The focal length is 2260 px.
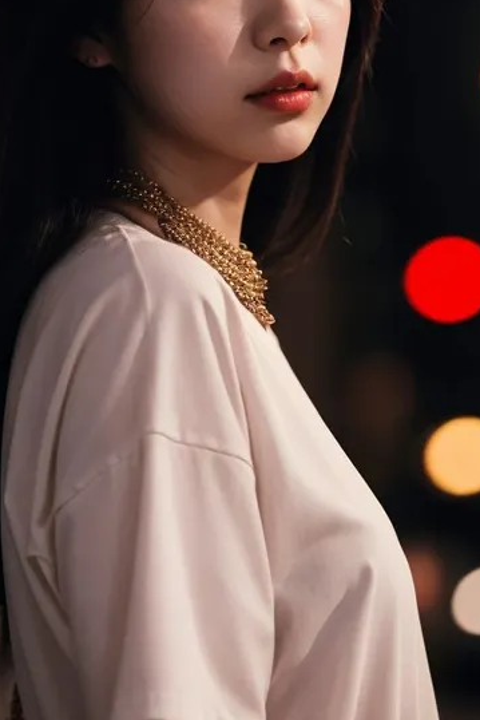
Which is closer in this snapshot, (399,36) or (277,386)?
(277,386)

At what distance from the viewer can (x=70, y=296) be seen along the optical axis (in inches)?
85.0

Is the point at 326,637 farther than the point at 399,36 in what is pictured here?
No

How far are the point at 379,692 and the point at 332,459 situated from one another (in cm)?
22

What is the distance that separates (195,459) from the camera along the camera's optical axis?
203 centimetres

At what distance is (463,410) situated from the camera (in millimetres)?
50408

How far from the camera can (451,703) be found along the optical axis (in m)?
30.9

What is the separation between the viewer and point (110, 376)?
206cm

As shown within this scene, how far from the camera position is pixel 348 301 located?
164 feet

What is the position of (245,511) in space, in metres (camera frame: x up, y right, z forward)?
(-0.14, 0.00, 2.04)

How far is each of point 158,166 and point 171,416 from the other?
0.45 m

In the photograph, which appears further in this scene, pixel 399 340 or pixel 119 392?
pixel 399 340

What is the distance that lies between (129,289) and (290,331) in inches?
1638

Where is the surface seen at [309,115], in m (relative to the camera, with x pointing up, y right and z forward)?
(0.25, 0.07, 2.34)

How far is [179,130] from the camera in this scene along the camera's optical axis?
2351mm

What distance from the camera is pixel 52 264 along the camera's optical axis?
229 centimetres

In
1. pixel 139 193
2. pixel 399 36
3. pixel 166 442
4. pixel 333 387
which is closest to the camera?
pixel 166 442

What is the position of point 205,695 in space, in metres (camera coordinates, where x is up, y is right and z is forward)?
(-0.29, -0.03, 1.96)

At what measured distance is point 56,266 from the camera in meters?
2.24

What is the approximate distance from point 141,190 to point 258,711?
63cm

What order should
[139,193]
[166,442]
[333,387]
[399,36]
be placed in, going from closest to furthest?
1. [166,442]
2. [139,193]
3. [399,36]
4. [333,387]

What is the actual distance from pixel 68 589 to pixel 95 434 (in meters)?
0.14

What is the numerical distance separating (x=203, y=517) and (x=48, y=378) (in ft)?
0.71
